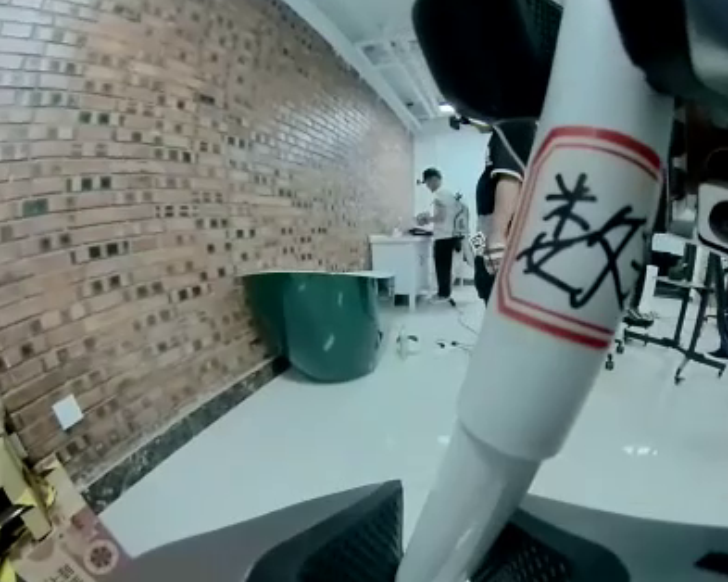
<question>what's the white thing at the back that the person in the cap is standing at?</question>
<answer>a white table or desk</answer>
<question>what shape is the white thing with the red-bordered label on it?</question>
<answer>a long cylinder</answer>
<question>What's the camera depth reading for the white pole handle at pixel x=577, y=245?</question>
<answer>roughly 0.04 m</answer>
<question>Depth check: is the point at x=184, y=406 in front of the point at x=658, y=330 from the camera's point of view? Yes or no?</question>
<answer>yes</answer>
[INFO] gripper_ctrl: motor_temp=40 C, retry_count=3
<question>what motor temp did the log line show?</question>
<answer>40 C</answer>
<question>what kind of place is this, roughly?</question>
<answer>An indoor room with a glossy white floor and a brick-patterned wall.</answer>
